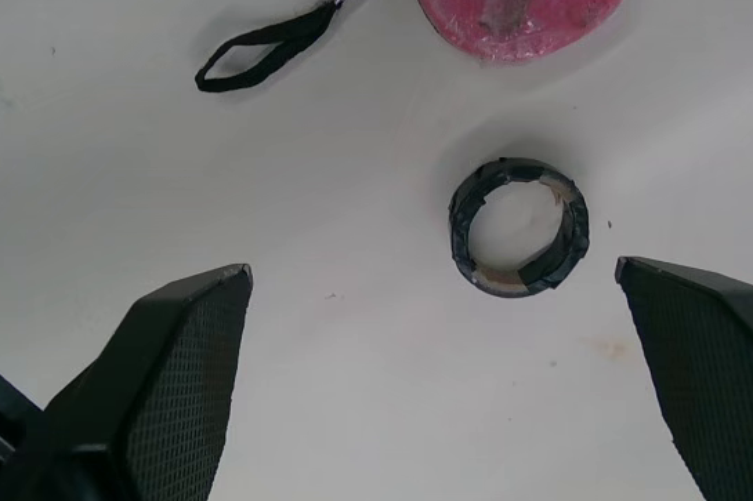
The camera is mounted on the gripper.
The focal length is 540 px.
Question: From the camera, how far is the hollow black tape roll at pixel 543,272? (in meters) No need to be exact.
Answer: around 0.17 m

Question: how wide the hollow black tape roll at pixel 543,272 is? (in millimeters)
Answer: around 42 mm

